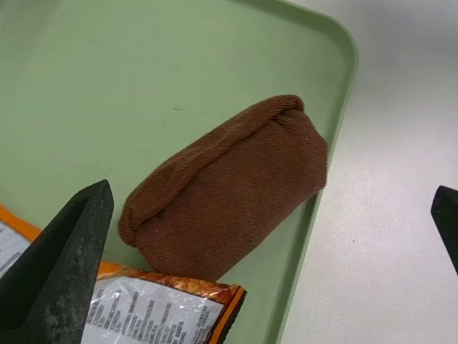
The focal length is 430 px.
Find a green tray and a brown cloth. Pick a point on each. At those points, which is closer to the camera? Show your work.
Green tray: at (113, 57), depth: about 31.3 cm
Brown cloth: at (214, 199), depth: about 22.9 cm
Compare the depths: 22.9 < 31.3
Closer to the camera: brown cloth
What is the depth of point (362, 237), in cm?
30.2
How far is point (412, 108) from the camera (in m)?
0.330
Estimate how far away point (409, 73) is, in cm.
33.7
